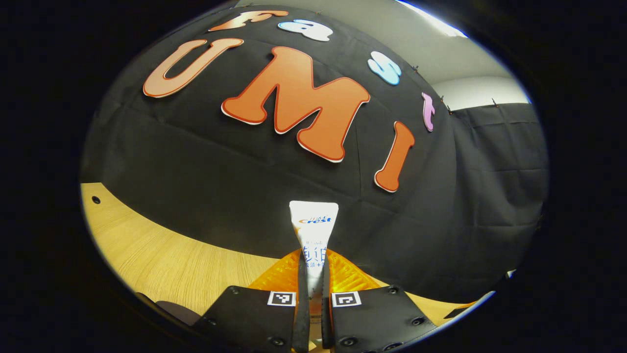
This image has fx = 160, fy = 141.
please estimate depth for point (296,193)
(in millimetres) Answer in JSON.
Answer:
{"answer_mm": 406}
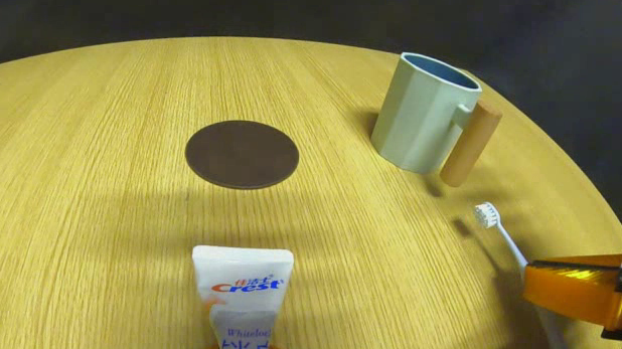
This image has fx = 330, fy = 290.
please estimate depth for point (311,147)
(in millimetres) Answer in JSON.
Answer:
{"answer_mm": 274}
